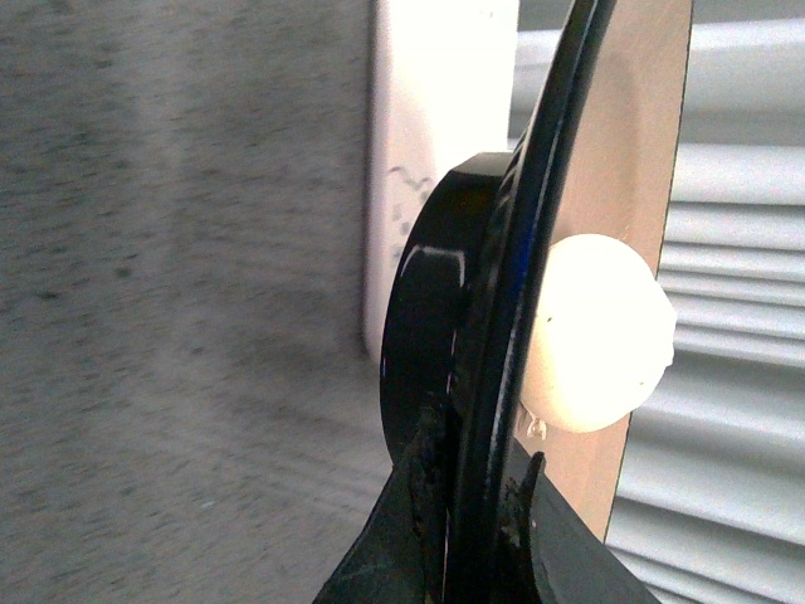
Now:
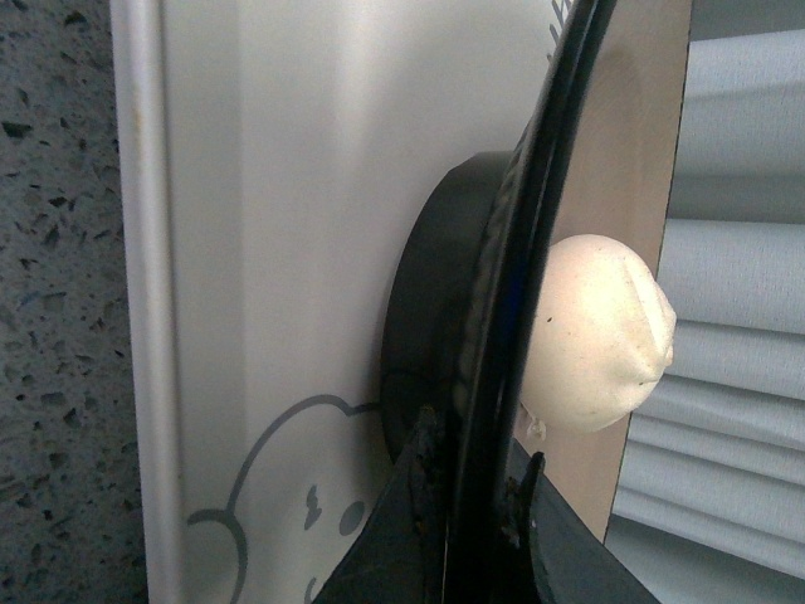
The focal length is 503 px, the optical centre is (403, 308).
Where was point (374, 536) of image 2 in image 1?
on the gripper
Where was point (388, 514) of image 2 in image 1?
on the gripper
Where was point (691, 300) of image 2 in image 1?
hidden
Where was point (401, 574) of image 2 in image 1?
on the gripper
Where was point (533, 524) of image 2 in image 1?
on the gripper
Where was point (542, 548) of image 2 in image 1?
on the gripper
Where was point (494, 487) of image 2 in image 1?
on the gripper
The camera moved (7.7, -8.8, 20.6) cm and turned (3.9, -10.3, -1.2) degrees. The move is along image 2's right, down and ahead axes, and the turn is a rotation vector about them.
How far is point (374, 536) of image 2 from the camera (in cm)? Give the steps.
Same point in image 1: it moves with the camera, so can't triangulate
Depth by eye ~ 6.5 cm
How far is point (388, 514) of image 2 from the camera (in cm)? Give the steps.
Same point in image 1: it moves with the camera, so can't triangulate
Depth by eye ~ 6.9 cm
